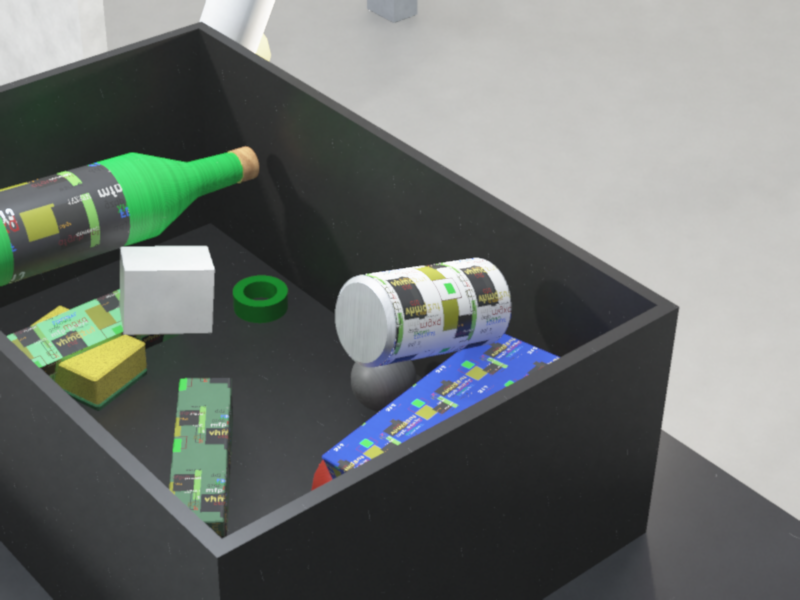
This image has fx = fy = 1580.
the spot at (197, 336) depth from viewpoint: 1.45m
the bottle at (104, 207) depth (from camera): 1.33m
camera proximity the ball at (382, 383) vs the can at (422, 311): the can
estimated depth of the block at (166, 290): 1.34m
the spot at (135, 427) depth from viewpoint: 1.34m
